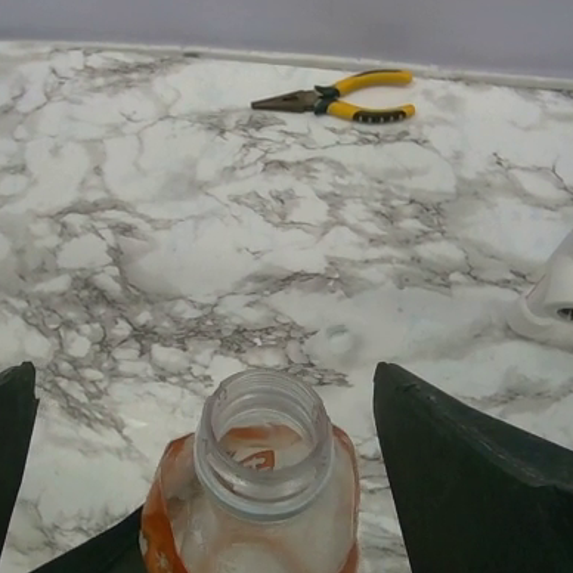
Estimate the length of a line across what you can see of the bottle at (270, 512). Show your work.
Actual size ≈ 5.8 cm
Endpoints: (142, 512), (358, 512)
Apparent size = 358 - 142 = 216 px
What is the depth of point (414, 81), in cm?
59.2
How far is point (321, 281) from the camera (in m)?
0.540
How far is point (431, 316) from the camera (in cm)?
51.3
